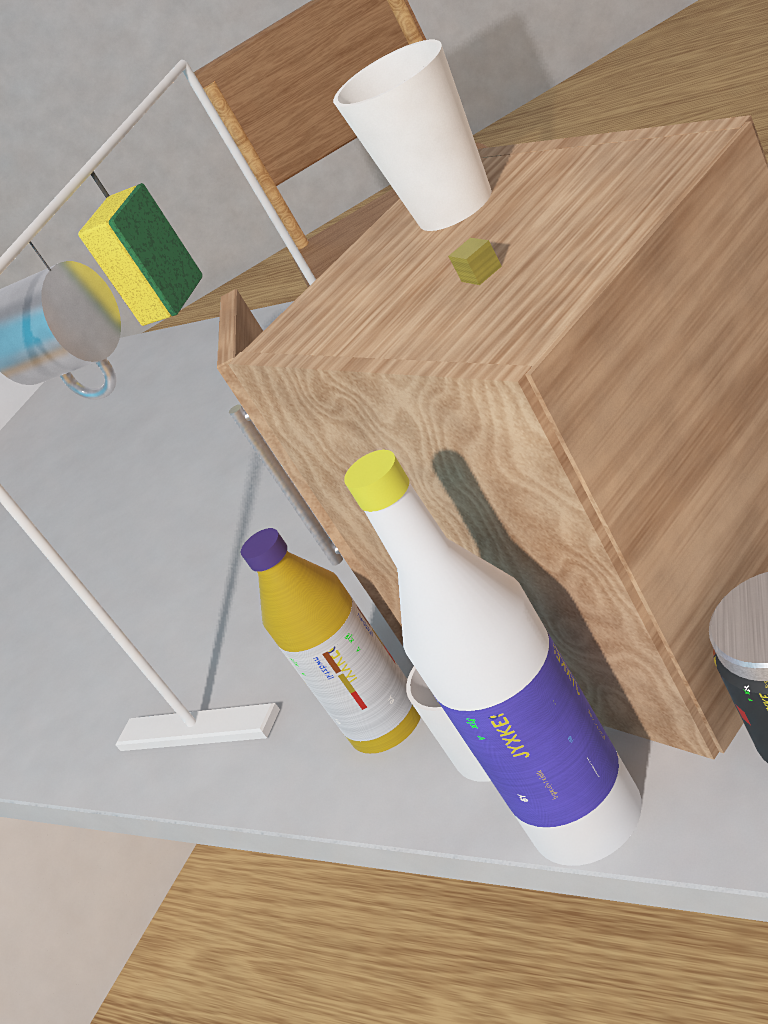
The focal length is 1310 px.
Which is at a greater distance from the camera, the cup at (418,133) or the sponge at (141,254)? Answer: The sponge
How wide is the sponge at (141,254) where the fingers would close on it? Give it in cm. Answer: About 7.2 cm
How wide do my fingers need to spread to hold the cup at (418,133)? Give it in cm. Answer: About 6.3 cm
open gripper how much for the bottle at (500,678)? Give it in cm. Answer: About 7.4 cm
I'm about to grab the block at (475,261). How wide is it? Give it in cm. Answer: About 2.5 cm
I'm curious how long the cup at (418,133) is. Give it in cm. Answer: About 11.9 cm
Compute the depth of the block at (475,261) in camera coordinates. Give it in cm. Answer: About 76.5 cm
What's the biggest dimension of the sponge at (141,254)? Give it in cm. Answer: About 10.8 cm
